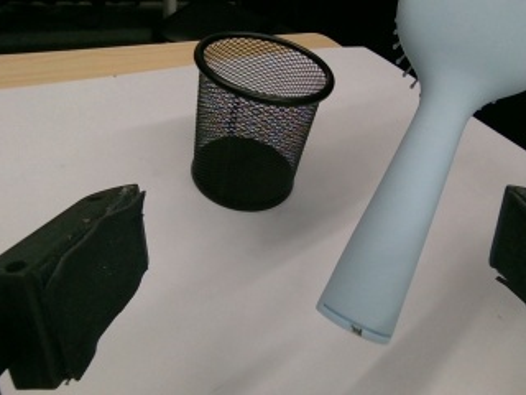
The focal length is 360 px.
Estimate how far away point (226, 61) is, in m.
0.256
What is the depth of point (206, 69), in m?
0.206
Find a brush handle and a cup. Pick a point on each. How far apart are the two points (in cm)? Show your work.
Brush handle: at (364, 292), depth ≈ 12.7 cm
Cup: at (265, 78), depth ≈ 27.6 cm
Difference in the image plane ≈ 13.5 cm
Depth difference = 27.6 - 12.7 = 14.9 cm
Total distance = sqrt(difference in the image plane^2 + depth difference^2) = sqrt(13.5^2 + 14.9^2) = 20.1 cm
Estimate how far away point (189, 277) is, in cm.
22.0
